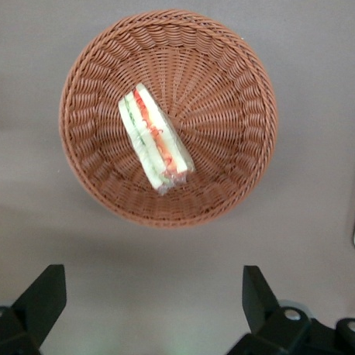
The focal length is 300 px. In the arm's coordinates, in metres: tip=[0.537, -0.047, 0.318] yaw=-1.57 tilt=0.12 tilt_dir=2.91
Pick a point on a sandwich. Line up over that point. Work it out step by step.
Sandwich: at (155, 138)
Spot straight below the gripper: (171, 172)
Error right in the picture: about -0.020 m
Error up in the picture: about 0.035 m
Picture right, in the arm's axes = (cos(yaw), sin(yaw)) = (cos(-1.57), sin(-1.57)) = (0.001, -1.000)
Picture up, in the arm's axes = (-sin(yaw), cos(yaw)) = (1.000, 0.001)
Move = error right * picture right + error up * picture up = -0.020 * (0.001, -1.000) + 0.035 * (1.000, 0.001) = (0.035, 0.020) m
Goal = tip + move = (0.537, -0.047) + (0.035, 0.020) = (0.572, -0.027) m
Distance to move = sqrt(0.035^2 + 0.020^2) = 0.040 m
Lined up before the move (within 0.02 m)? 0.040 >= 0.02, so no
